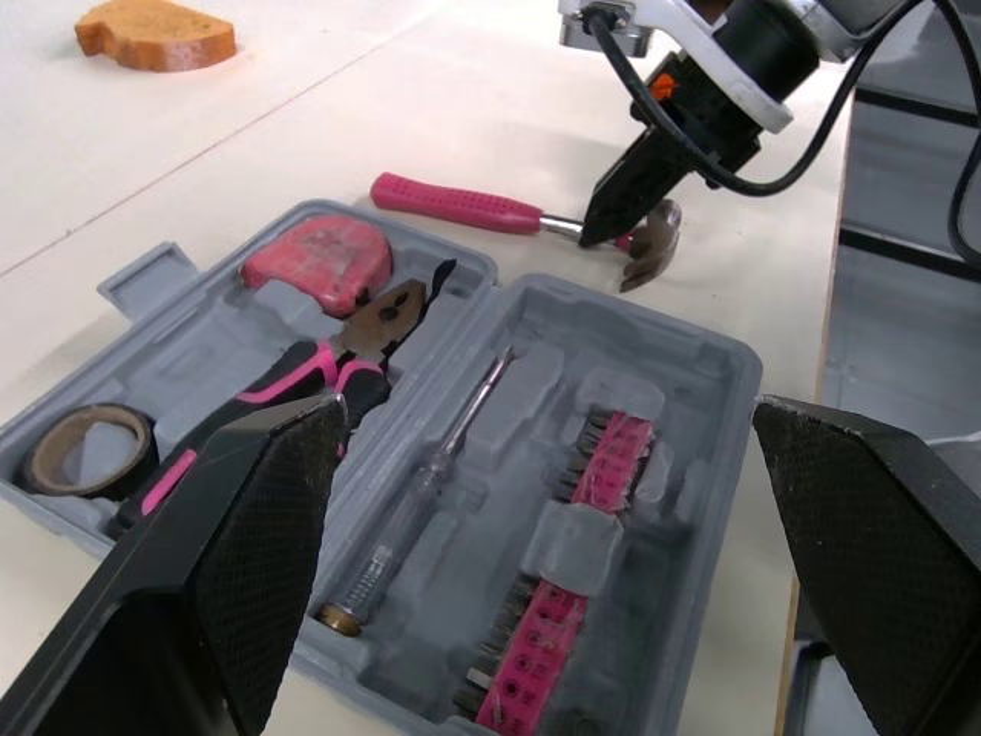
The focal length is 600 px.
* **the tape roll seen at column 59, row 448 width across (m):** 0.043
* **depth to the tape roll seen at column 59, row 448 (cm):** 21.6
